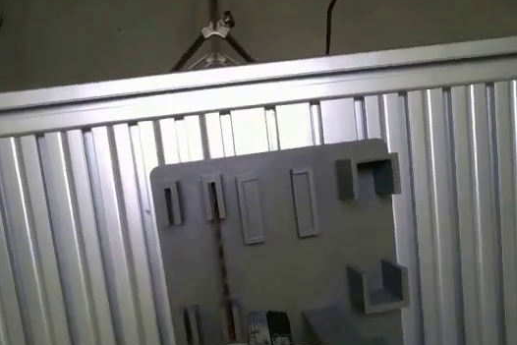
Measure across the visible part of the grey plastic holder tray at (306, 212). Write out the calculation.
True size ≈ 20.5 cm
Opposite edges: (164, 267), (394, 248)
Size in the image = √((394 - 164)² + (267 - 248)²) = 231 px
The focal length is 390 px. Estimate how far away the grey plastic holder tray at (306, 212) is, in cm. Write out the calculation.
Depth = focal length × true size / size in the image = 390 × 20.5 / 231 = 34.6 cm
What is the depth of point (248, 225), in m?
0.33
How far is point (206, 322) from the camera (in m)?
0.34
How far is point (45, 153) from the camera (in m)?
0.33
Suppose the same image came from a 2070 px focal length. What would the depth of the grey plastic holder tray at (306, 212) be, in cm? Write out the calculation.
Depth = focal length × true size / size in the image = 2070 × 20.5 / 231 = 183.7 cm
